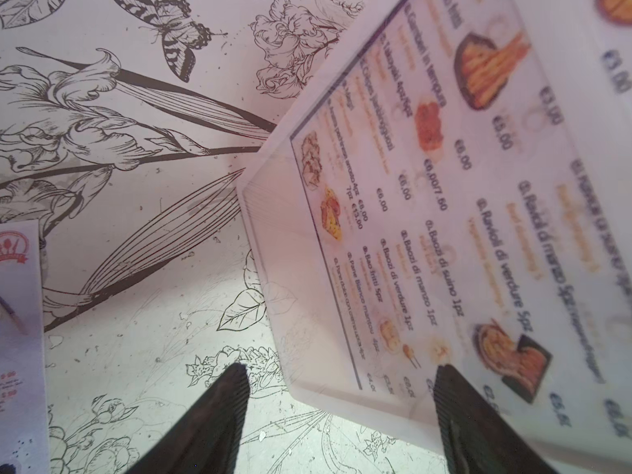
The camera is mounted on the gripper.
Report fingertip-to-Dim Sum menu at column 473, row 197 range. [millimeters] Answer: ~71mm.
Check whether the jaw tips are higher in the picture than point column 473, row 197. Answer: No.
